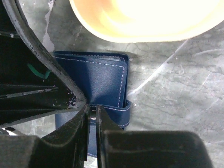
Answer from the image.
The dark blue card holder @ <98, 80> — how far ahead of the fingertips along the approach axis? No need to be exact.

approximately 0.02 metres

